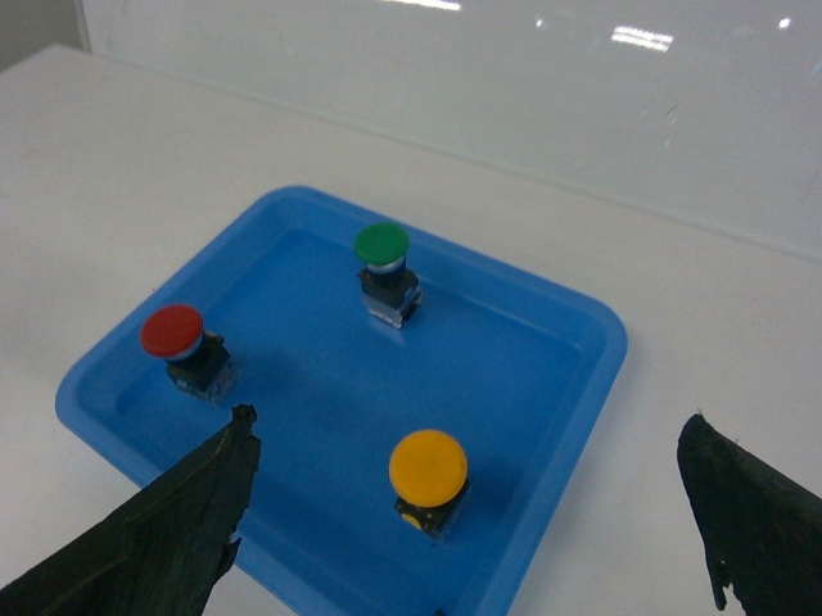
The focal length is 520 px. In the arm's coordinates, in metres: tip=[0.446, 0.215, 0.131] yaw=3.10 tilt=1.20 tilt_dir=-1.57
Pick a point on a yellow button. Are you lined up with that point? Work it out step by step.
Yellow button: at (429, 470)
Going straight down, the gripper lands: below the image
Error right in the image: about -0.017 m
Error up in the image: about 0.054 m
Image right, in the arm's axes = (cos(yaw), sin(yaw)) = (cos(3.10), sin(3.10)) = (-0.999, 0.042)
Image up, in the arm's axes = (-sin(yaw), cos(yaw)) = (-0.042, -0.999)
Move = error right * image right + error up * image up = -0.017 * (-0.999, 0.042) + 0.054 * (-0.042, -0.999) = (0.015, -0.055) m
New position = tip + move = (0.446, 0.215) + (0.015, -0.055) = (0.461, 0.160) m
Distance to move = sqrt(0.015^2 + (-0.055)^2) = 0.057 m
Lined up (within 0.02 m)? 0.057 >= 0.02, so no
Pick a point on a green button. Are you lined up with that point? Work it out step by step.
Green button: at (384, 243)
Going straight down, the gripper lands: below the image
Error right in the image: about -0.048 m
Error up in the image: about 0.208 m
Image right, in the arm's axes = (cos(yaw), sin(yaw)) = (cos(3.10), sin(3.10)) = (-0.999, 0.042)
Image up, in the arm's axes = (-sin(yaw), cos(yaw)) = (-0.042, -0.999)
Move = error right * image right + error up * image up = -0.048 * (-0.999, 0.042) + 0.208 * (-0.042, -0.999) = (0.039, -0.210) m
New position = tip + move = (0.446, 0.215) + (0.039, -0.210) = (0.485, 0.005) m
Distance to move = sqrt(0.039^2 + (-0.210)^2) = 0.214 m
Lined up (within 0.02 m)? 0.214 >= 0.02, so no
